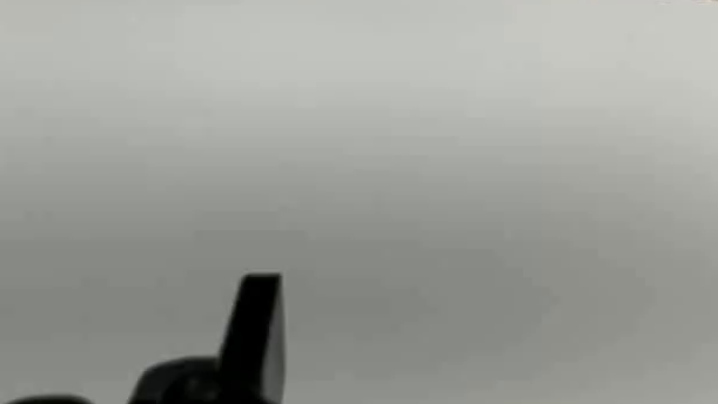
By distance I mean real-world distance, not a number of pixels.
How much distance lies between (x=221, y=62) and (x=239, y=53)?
0.037 feet

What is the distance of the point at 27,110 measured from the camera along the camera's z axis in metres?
0.482

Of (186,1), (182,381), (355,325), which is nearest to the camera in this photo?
(182,381)

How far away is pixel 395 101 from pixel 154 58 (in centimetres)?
13.7

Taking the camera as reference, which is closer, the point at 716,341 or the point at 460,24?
the point at 460,24

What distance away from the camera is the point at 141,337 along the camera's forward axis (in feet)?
1.678

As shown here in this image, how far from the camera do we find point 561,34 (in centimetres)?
49.1

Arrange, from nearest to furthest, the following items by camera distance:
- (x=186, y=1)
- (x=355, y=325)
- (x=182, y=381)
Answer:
(x=182, y=381) < (x=186, y=1) < (x=355, y=325)

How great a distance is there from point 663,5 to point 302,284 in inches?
10.36

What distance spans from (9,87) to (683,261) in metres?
0.405

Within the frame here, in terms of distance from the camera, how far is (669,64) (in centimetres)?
49.8

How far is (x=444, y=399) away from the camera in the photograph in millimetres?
531

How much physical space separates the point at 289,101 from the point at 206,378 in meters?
0.383

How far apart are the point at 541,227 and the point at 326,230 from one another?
128 millimetres

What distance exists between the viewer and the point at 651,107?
1.649 ft

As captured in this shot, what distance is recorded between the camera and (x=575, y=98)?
499mm

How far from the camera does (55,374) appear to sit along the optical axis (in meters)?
0.513

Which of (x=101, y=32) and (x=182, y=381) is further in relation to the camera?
(x=101, y=32)

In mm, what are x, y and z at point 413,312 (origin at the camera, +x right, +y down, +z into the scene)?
(32, 67, 519)

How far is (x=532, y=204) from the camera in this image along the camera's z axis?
1.673 feet

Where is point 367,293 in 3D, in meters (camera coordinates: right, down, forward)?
(0.005, 0.055, 0.515)

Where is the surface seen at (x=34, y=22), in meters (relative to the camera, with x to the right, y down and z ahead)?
(-0.178, -0.098, 0.473)
